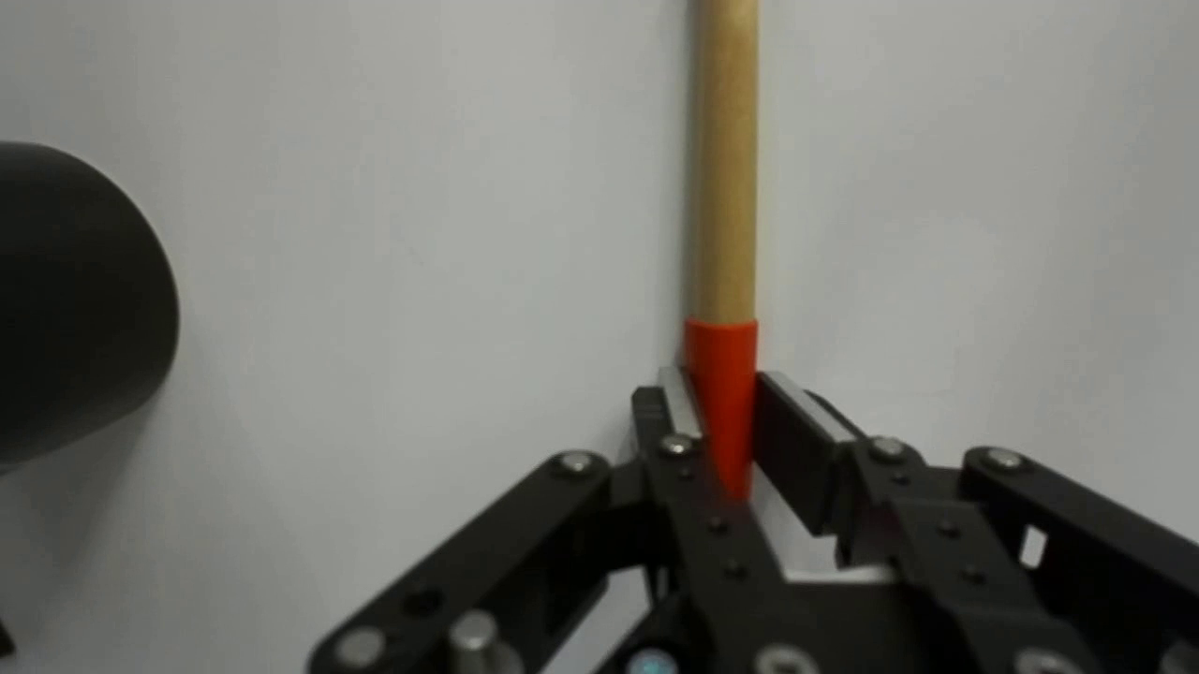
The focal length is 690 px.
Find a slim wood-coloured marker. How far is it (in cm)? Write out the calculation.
Position in the image: (722, 326)
Opposite edges: (695, 247), (755, 249)
Apparent size = √((755 - 695)² + (249 - 247)²) = 60 px
True size ≈ 1.4 cm
Distance = focal length × true size / apparent size = 690 × 1.4 / 60 = 16.1 cm
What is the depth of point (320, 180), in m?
0.188
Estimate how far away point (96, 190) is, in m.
0.186
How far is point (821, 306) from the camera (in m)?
0.176
